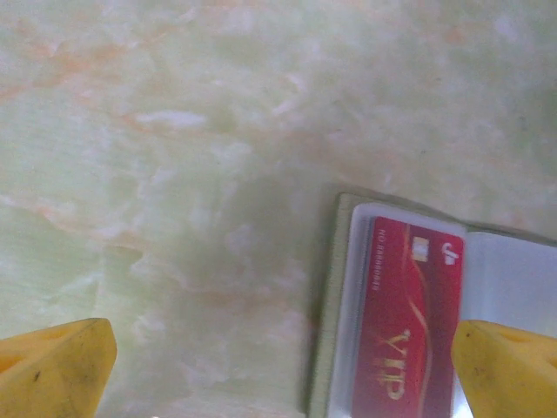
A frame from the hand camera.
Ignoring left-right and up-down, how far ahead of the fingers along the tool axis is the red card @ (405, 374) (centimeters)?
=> 2.8
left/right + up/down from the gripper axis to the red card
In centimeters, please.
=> right by 5.4, then down by 6.5
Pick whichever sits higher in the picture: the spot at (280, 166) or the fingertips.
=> the spot at (280, 166)
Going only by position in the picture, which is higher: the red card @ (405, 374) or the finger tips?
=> the finger tips
